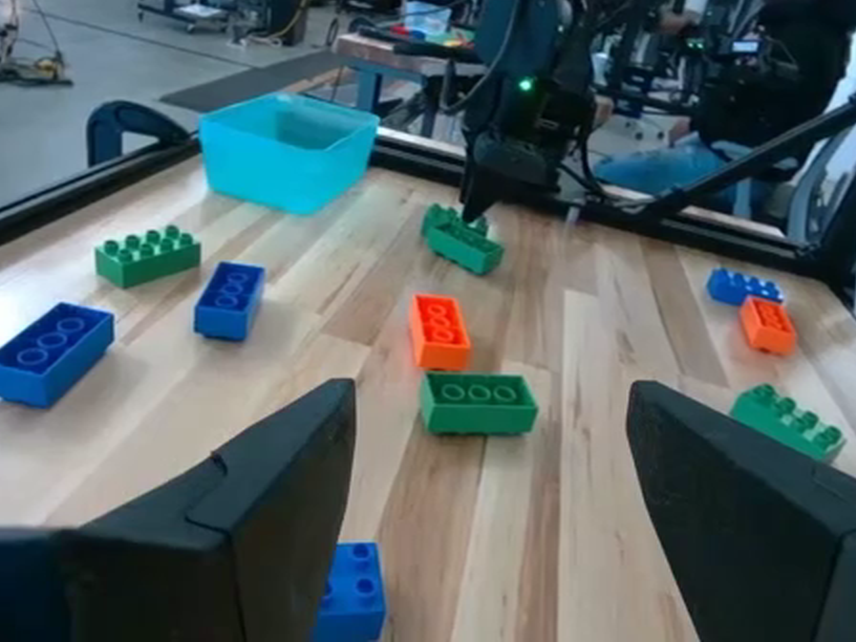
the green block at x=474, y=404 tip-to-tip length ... 6.7 centimeters
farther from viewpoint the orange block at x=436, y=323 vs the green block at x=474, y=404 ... The orange block
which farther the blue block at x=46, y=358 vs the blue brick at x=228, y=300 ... The blue brick
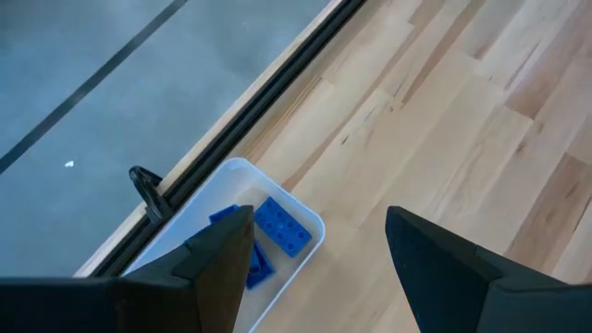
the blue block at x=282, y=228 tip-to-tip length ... 6.5 centimeters
